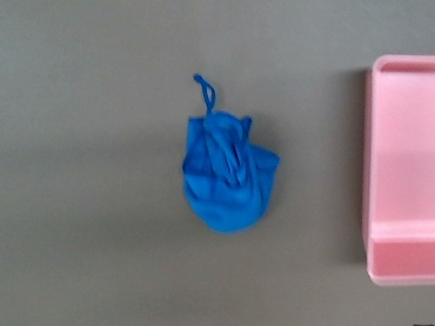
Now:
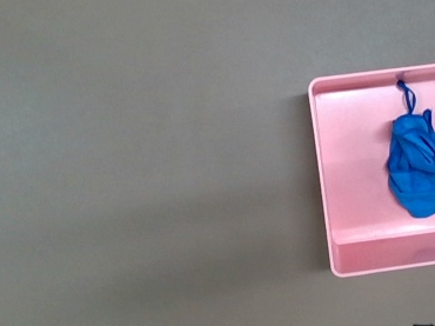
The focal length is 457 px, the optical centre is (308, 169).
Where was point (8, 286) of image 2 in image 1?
out of view
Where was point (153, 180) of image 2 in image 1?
[173, 144]
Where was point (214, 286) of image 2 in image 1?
[227, 268]
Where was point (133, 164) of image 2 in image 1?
[152, 123]
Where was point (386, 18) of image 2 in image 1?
out of view
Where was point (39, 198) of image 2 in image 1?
[40, 148]
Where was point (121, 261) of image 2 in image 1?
[127, 229]
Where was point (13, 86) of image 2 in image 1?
[21, 14]
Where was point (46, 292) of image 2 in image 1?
[38, 253]
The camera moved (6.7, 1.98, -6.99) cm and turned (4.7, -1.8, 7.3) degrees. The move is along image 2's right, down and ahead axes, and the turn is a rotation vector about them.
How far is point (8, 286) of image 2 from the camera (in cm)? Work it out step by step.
Same point in image 1: out of view, so can't triangulate
Depth by eye ≈ 64.2 cm
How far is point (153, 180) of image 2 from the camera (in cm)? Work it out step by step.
Same point in image 1: (173, 144)
Lens distortion: small
Corrected for the turn = (173, 144) rotated by (-4.7, 1.8, -7.3) degrees = (189, 198)
Disparity in x = 189 - 153 = 36 px
Pixels from centre = 189 - 308 = -119 px
Depth = (focal length · move right - pixels from centre · move ahead) / disparity = (457 · 6.7 - (-119) · (-6.99)) / 36 = (3061.9 - 831.81) / 36 = 2230.09 / 36 = 61.9 cm
